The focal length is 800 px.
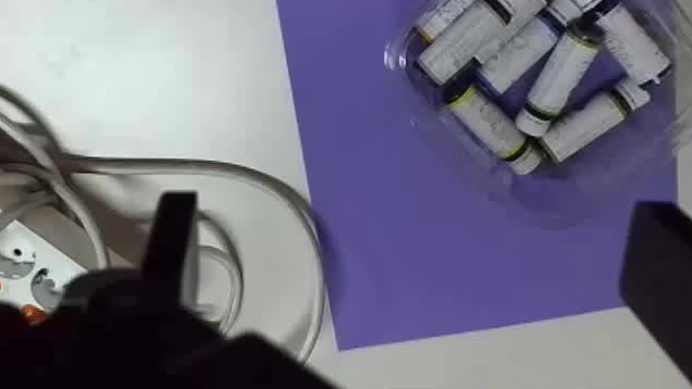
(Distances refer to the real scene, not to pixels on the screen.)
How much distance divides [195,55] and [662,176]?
34.1 cm

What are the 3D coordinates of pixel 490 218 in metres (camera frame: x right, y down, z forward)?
(0.103, 0.017, 0.595)

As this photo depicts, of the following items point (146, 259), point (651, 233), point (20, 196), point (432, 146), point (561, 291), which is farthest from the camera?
point (561, 291)

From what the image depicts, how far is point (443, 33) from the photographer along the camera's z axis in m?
0.521

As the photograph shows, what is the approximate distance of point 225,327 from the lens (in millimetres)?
606

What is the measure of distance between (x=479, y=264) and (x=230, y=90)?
0.226m

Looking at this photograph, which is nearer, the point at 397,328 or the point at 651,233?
the point at 651,233

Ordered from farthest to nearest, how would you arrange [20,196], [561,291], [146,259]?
[561,291] > [20,196] > [146,259]

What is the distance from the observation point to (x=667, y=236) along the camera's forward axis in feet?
0.500

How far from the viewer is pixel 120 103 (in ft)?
1.771

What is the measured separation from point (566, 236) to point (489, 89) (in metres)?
0.135

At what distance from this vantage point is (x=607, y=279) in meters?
0.623

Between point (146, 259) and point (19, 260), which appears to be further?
point (19, 260)

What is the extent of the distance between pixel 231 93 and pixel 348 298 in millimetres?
182

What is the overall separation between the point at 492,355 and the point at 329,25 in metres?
0.292

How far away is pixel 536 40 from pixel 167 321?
17.86 inches

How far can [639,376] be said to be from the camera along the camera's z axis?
26.15 inches

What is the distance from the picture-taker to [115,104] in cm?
54.0

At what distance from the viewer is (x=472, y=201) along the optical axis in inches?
23.16

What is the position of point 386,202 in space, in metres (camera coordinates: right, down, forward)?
(0.028, 0.005, 0.583)

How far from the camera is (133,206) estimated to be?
568mm

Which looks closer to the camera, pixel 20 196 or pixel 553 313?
pixel 20 196

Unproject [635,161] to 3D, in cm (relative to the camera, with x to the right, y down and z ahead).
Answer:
(20.1, -2.4, 58.2)
